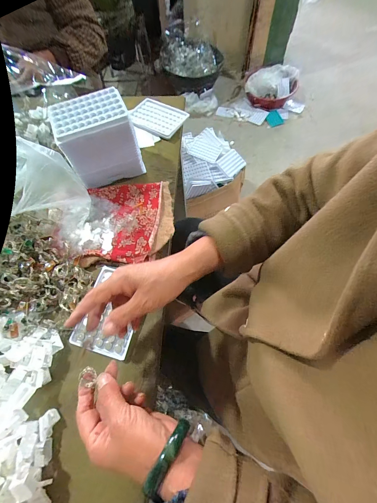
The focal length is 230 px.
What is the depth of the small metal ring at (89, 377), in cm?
27.9
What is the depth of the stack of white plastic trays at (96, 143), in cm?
44.0
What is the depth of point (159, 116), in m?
0.549
